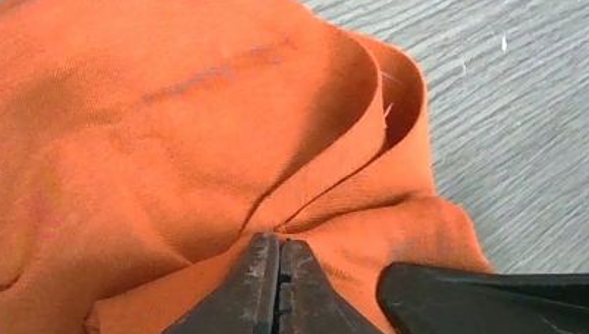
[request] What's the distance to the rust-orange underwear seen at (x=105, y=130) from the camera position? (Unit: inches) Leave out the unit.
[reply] 5.6
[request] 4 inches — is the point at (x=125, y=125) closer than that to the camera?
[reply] No
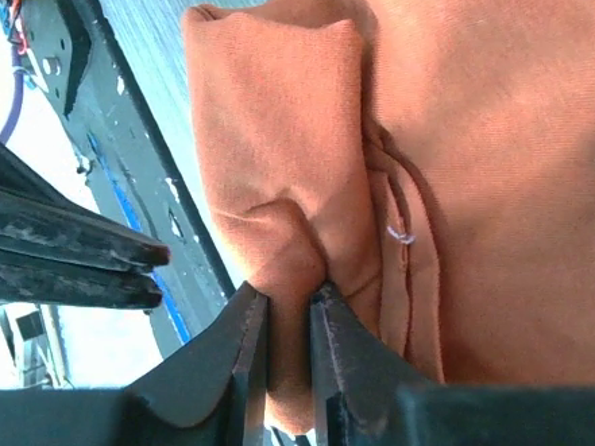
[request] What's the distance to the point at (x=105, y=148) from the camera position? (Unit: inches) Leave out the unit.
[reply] 12.1
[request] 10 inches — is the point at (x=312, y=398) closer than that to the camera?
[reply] Yes
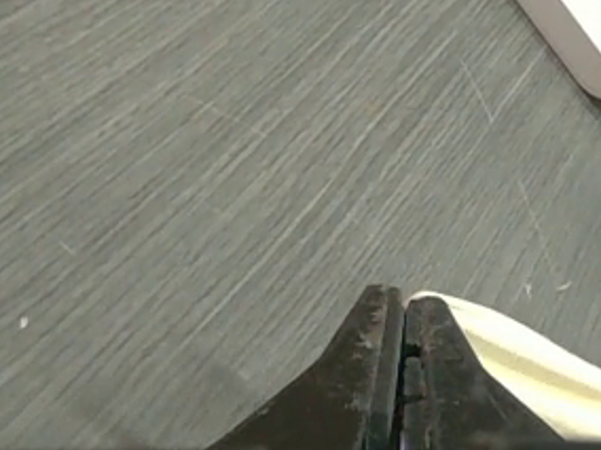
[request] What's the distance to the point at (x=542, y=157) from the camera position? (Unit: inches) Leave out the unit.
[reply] 13.5
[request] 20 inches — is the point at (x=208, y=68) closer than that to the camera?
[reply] Yes
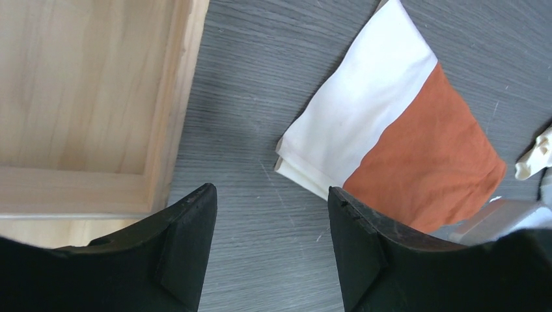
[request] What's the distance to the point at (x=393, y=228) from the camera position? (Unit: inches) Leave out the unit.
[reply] 3.4
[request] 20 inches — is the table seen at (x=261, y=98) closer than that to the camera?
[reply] Yes
